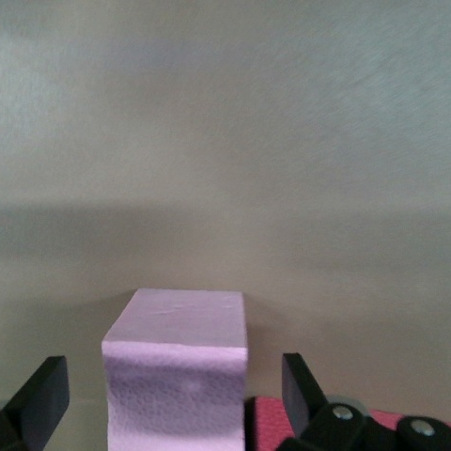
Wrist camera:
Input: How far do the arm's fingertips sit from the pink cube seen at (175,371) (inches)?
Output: 0.6
